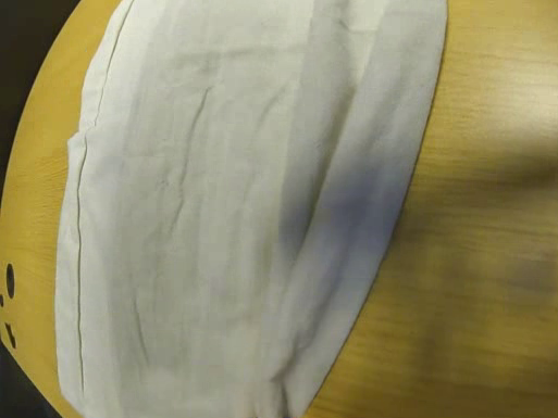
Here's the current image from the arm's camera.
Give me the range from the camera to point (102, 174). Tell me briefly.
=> Around 0.242 metres.
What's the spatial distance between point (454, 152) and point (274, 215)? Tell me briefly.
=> 0.081 metres or so.
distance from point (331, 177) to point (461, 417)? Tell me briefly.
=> Somewhere around 0.121 metres.
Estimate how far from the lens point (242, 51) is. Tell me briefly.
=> 0.183 metres, roughly.
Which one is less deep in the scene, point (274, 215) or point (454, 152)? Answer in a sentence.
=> Point (454, 152) is closer to the camera.
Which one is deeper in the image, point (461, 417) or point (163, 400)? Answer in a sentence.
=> That would be point (163, 400).
